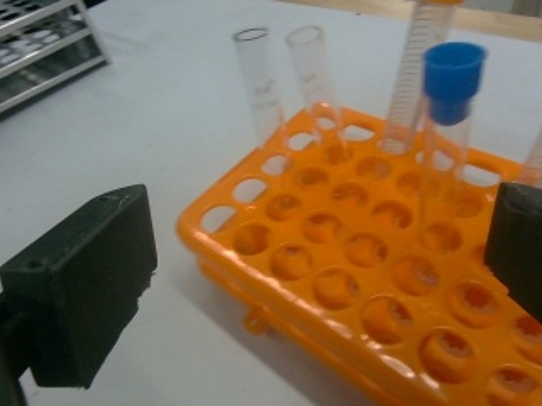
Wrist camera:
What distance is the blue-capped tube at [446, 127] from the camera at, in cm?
~10.8 cm.
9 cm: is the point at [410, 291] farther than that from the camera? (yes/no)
Yes.
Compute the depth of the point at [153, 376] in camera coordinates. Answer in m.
~0.183 m.
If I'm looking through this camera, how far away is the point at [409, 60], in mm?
~158 mm.
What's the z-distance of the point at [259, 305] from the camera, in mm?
~170 mm.
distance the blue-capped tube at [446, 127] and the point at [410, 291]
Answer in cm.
~6.3 cm.
